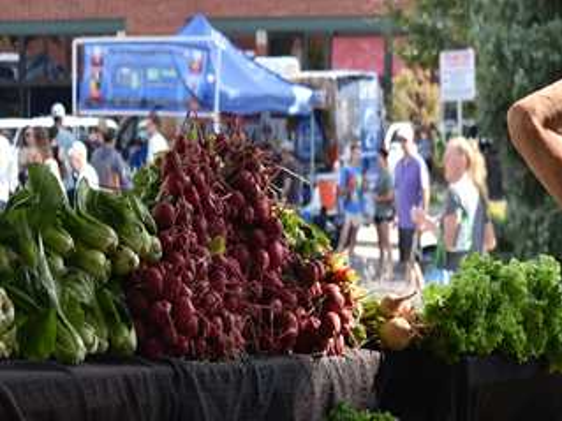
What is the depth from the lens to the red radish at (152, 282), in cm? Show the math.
Opposite edges: (153, 265), (153, 295)
Physical size across the view ≈ 8.3 cm
Apparent size = 295 - 265 = 30 px
Focal length ≈ 1570 px
Distance from the camera = focal length × physical size / apparent size = 1570 × 8.3 / 30 = 434.4 cm
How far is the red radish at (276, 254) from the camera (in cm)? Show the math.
Opposite edges: (275, 240), (280, 267)
Physical size across the view ≈ 8.4 cm
Apparent size = √((280 - 275)² + (267 - 240)²) = 27 px
Distance from the camera = focal length × physical size / apparent size = 1570 × 8.4 / 27 = 488.4 cm
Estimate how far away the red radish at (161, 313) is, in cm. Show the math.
Opposite edges: (162, 299), (162, 327)
Physical size across the view ≈ 7.5 cm
Apparent size = 327 - 299 = 28 px
Distance from the camera = focal length × physical size / apparent size = 1570 × 7.5 / 28 = 420.5 cm
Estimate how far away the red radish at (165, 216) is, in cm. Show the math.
Opposite edges: (163, 201), (163, 231)
Physical size across the view ≈ 8.6 cm
Apparent size = 231 - 201 = 30 px
Distance from the camera = focal length × physical size / apparent size = 1570 × 8.6 / 30 = 450.1 cm
